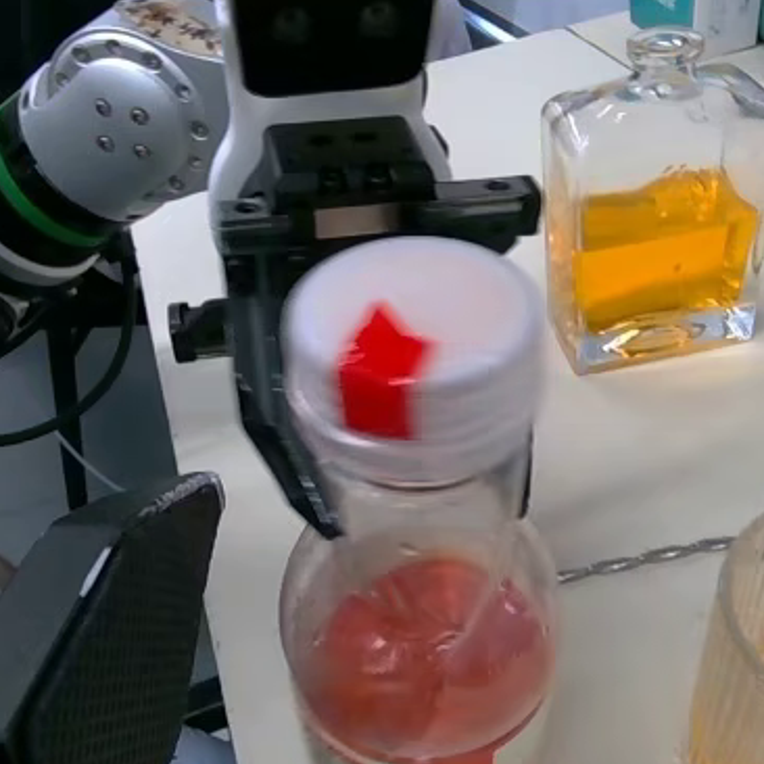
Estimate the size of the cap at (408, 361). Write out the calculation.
True span ≈ 3.4 cm
Edges: (287, 361), (541, 361)
Span in pixels = 541 - 287 = 254 px
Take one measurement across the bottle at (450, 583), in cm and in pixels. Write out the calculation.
True span ≈ 5.8 cm
Edges: (284, 583), (554, 583)
Span in pixels = 554 - 284 = 270 px
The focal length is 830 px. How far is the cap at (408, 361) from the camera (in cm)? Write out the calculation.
Depth = focal length * true span / span in pixels = 830 * 3.4 / 254 = 11.1 cm
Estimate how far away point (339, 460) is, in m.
0.12
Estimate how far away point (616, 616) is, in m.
0.30
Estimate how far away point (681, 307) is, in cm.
37.9
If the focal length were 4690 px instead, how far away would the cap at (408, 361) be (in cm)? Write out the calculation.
Depth = focal length * true span / span in pixels = 4690 * 3.4 / 254 = 62.8 cm
